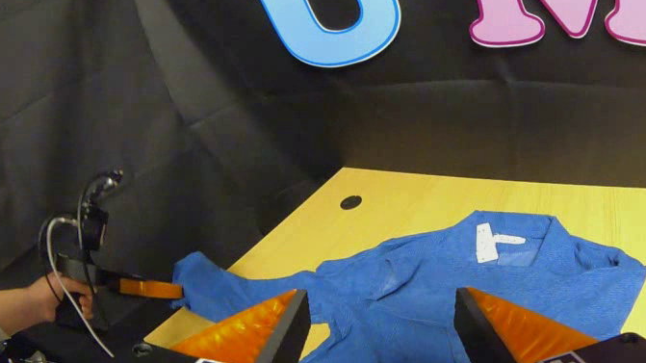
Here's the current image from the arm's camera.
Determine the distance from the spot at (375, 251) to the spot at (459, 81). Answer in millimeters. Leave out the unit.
369
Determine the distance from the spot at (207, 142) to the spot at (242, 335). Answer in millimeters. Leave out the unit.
854
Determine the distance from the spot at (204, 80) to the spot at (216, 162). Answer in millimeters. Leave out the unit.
279
